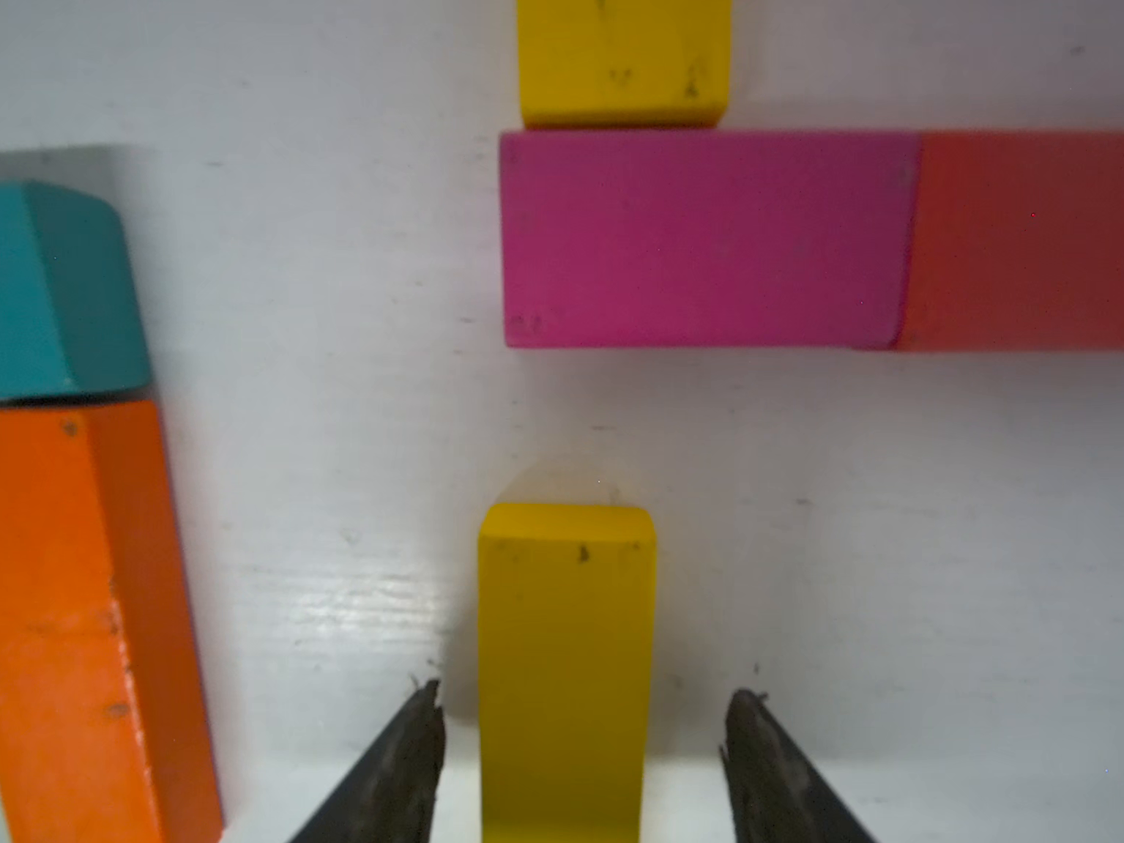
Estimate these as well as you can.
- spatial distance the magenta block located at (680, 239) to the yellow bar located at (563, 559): 50mm
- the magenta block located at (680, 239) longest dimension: 60mm
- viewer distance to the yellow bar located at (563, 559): 82mm
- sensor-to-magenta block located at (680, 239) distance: 73mm
